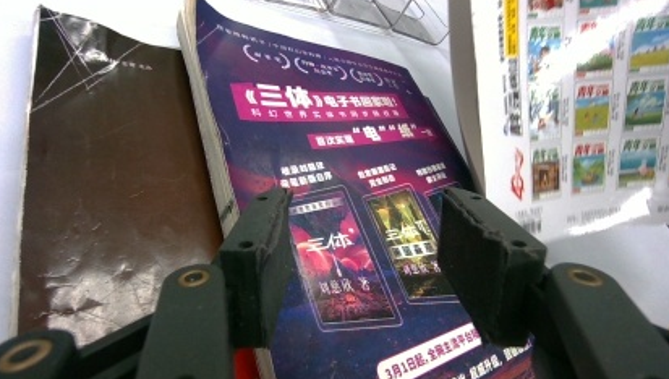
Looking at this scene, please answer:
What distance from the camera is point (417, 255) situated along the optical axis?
0.176 m

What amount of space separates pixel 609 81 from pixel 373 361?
0.752ft

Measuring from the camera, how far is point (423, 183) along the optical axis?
21.4 cm

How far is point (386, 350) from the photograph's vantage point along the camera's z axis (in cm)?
13.7

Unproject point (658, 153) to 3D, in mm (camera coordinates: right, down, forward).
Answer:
(215, -24, 230)

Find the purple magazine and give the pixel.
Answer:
(334, 166)

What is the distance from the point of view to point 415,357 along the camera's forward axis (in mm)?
141

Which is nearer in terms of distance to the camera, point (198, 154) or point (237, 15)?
point (198, 154)

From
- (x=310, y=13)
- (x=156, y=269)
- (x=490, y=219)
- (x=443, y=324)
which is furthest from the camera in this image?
(x=310, y=13)

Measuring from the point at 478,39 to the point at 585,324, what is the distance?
21.0 centimetres

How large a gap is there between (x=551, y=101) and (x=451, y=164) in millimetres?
74

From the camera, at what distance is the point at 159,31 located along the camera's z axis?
0.207 meters

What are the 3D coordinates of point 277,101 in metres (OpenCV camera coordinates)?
(-0.031, -0.048, 0.192)

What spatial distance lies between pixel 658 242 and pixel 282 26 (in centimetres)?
48.7

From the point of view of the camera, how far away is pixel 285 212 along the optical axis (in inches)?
3.87

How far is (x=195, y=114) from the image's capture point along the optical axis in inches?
7.13

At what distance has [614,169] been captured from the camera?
233mm

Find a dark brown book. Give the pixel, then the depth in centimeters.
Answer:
(107,190), 13.8 centimeters

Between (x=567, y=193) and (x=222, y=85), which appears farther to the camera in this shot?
(x=567, y=193)
